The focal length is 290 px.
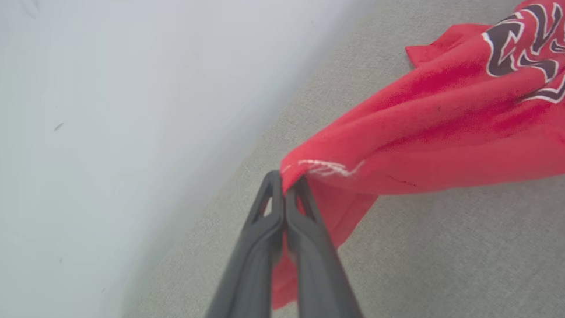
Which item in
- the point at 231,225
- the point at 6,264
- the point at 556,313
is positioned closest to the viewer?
the point at 556,313

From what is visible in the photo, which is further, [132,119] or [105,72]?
[132,119]

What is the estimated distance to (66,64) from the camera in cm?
33.8

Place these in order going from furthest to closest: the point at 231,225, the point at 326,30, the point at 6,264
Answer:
1. the point at 326,30
2. the point at 6,264
3. the point at 231,225

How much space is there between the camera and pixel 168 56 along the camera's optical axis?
1.320ft

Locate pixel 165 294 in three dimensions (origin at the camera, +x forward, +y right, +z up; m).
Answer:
(0.368, -0.149, -0.174)

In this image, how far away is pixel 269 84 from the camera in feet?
1.735

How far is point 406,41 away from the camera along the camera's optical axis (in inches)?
13.67

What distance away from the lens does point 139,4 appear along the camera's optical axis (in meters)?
0.351

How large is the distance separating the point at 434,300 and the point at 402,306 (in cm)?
2.6

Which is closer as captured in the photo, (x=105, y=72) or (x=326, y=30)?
(x=105, y=72)

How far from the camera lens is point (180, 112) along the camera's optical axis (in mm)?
454

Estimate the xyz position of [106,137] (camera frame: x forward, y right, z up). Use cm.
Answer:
(40.8, -24.7, 3.0)

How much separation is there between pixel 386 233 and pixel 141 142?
372 millimetres

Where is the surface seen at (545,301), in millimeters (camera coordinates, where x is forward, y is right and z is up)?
(191, 191, -104)

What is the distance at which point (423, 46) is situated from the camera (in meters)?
0.321

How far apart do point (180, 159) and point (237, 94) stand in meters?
0.149

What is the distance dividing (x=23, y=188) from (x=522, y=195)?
1.835ft

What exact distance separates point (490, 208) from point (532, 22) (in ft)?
0.486

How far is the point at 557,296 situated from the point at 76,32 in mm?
519

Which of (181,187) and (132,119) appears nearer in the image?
(132,119)

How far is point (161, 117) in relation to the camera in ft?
1.445

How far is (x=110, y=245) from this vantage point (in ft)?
1.659
